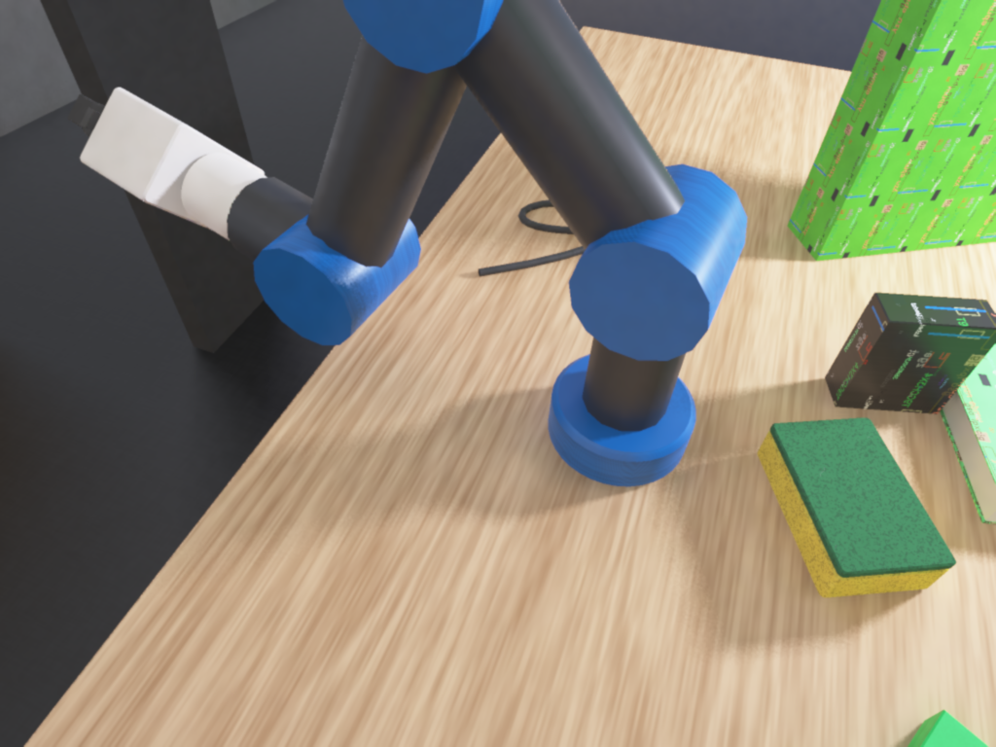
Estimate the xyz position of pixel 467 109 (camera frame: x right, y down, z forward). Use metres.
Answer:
(-0.107, -0.924, 2.310)

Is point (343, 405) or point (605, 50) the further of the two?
point (605, 50)

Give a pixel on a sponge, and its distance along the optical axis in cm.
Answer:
(852,509), 37.3 cm

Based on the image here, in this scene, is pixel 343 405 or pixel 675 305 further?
pixel 343 405

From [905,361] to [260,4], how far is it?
3.206m

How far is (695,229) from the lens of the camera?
306 mm

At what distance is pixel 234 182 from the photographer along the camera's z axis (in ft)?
1.356

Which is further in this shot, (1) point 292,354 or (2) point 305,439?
(1) point 292,354

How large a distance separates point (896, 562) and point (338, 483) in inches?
12.53

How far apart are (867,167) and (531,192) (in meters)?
0.284

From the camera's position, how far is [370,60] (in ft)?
0.985

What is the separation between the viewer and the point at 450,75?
302mm

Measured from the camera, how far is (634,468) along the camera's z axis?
397 millimetres

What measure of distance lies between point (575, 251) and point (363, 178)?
26.8cm

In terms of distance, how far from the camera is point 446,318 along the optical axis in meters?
0.516

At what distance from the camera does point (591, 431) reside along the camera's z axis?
15.78 inches

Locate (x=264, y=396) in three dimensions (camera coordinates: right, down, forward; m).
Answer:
(-0.499, 0.049, 1.408)

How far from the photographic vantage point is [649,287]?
1.004ft
